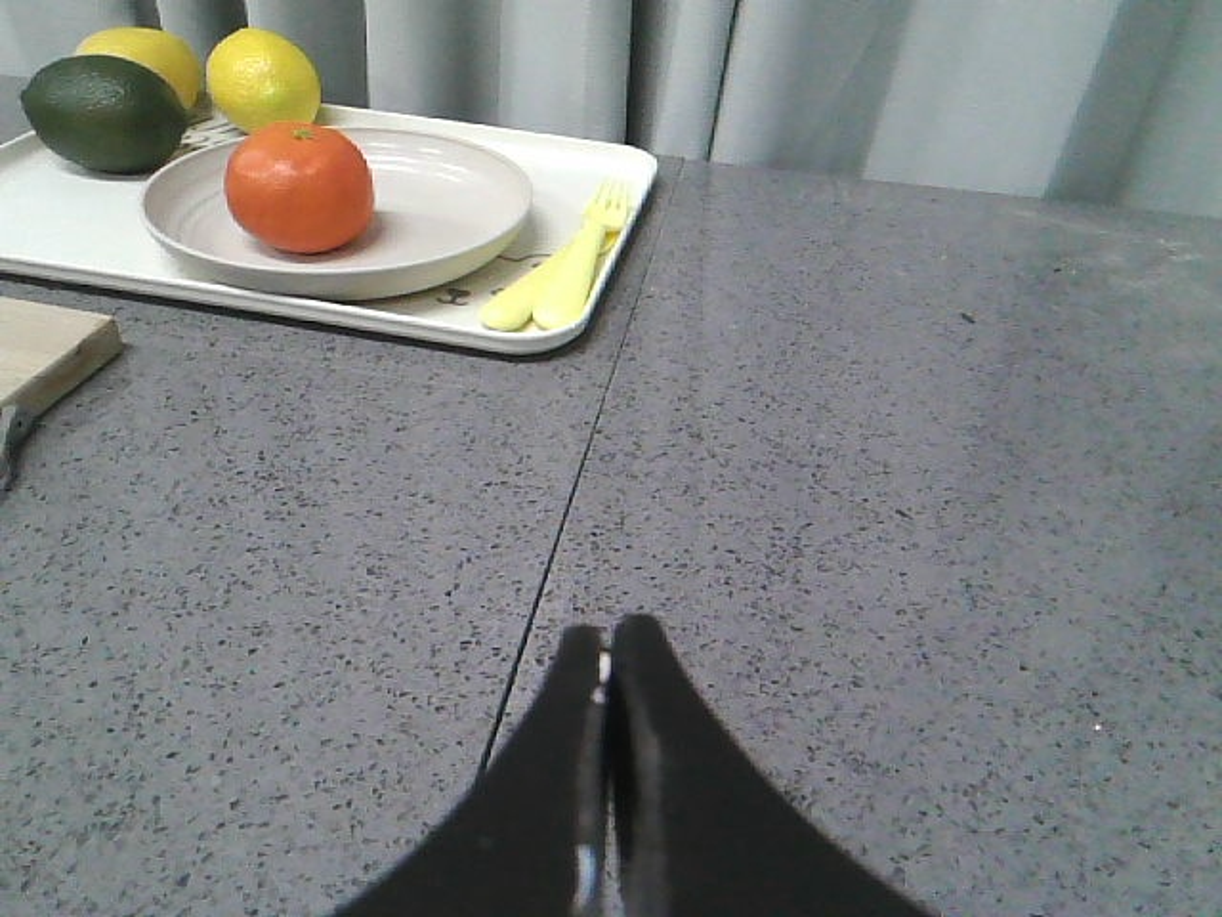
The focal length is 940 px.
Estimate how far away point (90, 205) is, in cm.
53.1
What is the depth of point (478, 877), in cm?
6.5
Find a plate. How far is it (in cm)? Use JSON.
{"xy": [451, 201], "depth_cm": 55.8}
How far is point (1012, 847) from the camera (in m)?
0.249
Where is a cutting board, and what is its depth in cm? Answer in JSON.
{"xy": [52, 344], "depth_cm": 38.5}
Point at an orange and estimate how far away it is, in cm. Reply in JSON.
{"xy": [298, 180], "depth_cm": 45.4}
